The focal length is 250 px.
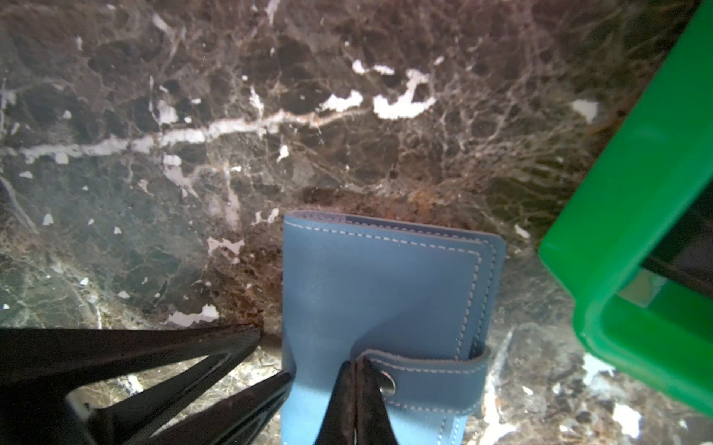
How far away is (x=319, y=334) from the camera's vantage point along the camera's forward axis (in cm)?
9.7

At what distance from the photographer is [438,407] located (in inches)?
3.53

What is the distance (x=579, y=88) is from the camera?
0.08m

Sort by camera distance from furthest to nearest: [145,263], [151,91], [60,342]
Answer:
[145,263] > [151,91] > [60,342]

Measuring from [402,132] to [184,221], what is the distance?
0.10 m

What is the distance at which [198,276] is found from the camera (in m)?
0.12

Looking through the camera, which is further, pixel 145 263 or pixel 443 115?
pixel 145 263

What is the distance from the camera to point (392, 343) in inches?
3.58

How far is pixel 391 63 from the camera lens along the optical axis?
0.09 meters

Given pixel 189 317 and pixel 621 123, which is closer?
pixel 621 123

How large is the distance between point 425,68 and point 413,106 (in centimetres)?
1.2

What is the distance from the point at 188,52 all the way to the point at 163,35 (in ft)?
0.04

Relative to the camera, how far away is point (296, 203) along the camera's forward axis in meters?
0.10

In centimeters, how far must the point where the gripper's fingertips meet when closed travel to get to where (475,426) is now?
6.5

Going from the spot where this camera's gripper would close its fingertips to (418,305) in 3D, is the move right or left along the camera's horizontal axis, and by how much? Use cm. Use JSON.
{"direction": "right", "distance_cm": 2.3}

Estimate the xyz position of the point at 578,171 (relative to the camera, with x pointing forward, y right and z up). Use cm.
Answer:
(8.3, 7.4, 1.9)

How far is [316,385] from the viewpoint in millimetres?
103

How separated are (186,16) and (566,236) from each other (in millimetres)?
152

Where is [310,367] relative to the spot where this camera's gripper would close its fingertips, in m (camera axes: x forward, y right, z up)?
(0.007, -0.017, -0.002)

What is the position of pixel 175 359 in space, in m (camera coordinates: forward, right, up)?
(0.093, -0.067, -0.045)

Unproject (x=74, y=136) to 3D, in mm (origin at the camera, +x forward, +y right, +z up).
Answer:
(119, -133, 43)

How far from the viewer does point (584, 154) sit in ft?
0.27

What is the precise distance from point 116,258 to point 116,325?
40mm

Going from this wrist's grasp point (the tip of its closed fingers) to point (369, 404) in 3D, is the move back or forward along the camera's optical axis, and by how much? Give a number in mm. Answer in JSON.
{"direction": "back", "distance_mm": 25}

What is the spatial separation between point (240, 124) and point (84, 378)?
9.3cm

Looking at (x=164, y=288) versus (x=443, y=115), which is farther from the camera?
(x=164, y=288)

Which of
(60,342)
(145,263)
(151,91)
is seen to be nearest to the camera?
(60,342)
